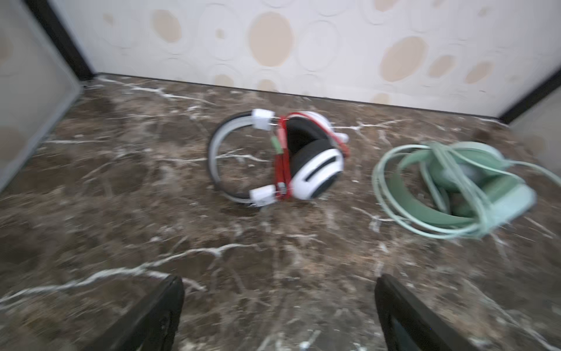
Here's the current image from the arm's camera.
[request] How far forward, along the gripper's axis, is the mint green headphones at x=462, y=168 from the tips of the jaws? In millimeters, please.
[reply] Roughly 251 millimeters.
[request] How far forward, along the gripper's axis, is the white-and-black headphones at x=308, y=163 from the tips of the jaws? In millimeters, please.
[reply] Roughly 194 millimeters.
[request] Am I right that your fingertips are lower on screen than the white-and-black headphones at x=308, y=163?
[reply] Yes.
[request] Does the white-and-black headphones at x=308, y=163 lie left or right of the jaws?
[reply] Right.
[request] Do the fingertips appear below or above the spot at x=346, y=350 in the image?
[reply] Above.
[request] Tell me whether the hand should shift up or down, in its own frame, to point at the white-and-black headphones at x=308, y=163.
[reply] Down.
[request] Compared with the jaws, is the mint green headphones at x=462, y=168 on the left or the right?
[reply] Right.
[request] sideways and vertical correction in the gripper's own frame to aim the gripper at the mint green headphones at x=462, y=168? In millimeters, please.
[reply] 332 millimeters right and 58 millimeters down.
